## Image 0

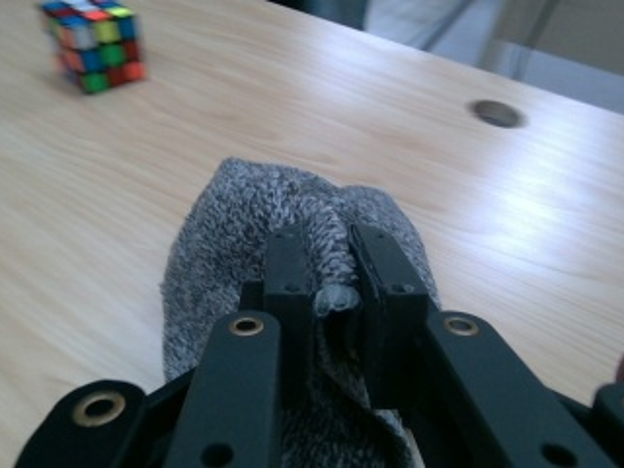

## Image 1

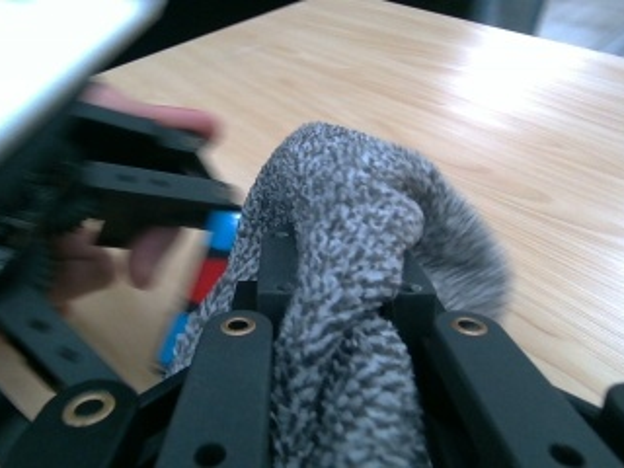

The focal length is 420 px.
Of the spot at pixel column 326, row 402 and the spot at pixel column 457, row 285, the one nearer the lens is the spot at pixel column 326, row 402.
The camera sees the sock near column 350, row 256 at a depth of 7.7 centimeters.
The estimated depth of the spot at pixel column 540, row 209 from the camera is 26.8 centimeters.
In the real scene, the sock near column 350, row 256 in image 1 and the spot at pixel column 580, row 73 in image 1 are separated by 42.5 centimeters, point to point.
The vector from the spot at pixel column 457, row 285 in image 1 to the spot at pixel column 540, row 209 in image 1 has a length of 18.2 centimeters.
